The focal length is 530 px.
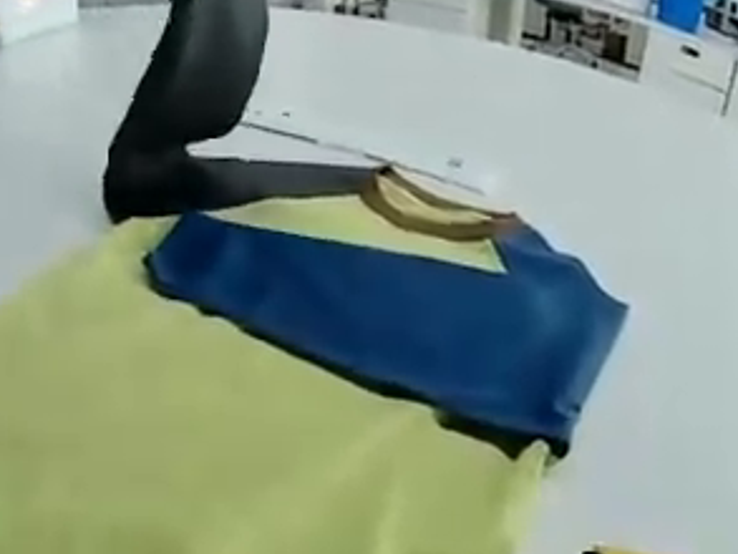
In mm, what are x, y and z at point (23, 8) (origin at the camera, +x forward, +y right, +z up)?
(986, -812, 691)

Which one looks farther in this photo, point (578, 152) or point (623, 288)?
point (578, 152)

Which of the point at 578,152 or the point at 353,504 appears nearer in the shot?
the point at 353,504

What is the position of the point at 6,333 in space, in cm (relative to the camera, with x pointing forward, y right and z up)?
(28.3, -23.1, -3.5)

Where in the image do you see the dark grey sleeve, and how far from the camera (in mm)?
[190,81], 292 mm

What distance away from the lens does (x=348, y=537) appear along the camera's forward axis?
0.683 feet

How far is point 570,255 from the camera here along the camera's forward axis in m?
0.382

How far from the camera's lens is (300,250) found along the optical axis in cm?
36.2

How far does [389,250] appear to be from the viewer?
1.215 feet

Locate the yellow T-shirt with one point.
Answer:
(200, 537)

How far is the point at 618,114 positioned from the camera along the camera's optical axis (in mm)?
680

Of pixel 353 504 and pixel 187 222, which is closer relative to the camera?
pixel 353 504

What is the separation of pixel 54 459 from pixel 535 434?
24.1 cm

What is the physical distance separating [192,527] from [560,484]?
0.578 ft

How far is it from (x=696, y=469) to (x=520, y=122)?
0.458 meters

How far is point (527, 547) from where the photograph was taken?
0.212 metres

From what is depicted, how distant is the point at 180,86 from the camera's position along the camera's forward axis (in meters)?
0.292

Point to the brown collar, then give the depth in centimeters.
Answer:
(434, 207), 42.4 centimeters

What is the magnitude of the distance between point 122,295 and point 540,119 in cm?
52.4

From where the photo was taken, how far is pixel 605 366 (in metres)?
0.305

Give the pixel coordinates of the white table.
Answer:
(729, 386)
